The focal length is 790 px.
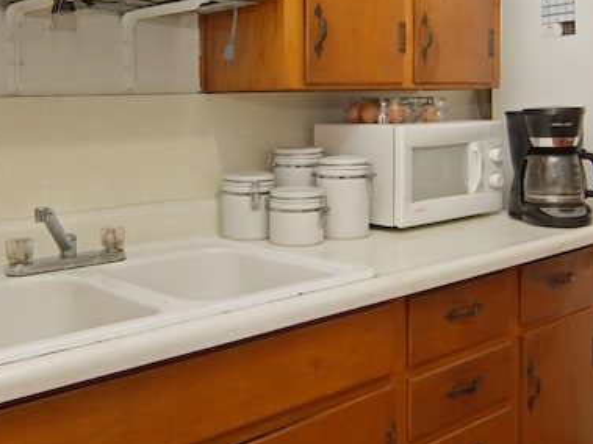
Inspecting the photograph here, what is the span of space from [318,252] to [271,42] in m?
0.50

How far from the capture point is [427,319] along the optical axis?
1.69 meters

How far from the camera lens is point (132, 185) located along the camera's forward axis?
1908 millimetres

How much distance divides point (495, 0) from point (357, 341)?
126cm

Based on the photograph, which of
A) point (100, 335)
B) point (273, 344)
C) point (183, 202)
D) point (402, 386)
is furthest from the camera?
point (183, 202)

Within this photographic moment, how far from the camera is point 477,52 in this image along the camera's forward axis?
90.0 inches

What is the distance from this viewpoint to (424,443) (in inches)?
67.9

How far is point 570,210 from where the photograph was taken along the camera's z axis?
85.7 inches

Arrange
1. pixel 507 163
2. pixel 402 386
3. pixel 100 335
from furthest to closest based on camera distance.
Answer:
pixel 507 163
pixel 402 386
pixel 100 335

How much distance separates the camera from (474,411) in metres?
1.85

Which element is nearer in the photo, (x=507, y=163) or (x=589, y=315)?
(x=589, y=315)

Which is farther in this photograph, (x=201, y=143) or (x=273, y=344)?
(x=201, y=143)

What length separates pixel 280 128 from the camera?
2.25 meters

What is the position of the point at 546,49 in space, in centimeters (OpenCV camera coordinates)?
(80, -56, 260)

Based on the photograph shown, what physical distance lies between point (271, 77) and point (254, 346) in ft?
2.42

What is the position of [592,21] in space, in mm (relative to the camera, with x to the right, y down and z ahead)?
(903, -617, 2477)

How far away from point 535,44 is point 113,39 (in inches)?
57.3

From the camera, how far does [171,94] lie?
6.46 ft

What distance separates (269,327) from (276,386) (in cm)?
12

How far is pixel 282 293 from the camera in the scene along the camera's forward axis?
1.42 metres

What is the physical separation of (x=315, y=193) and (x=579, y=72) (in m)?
1.11

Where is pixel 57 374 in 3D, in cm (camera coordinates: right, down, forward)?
(-32, 21, 106)
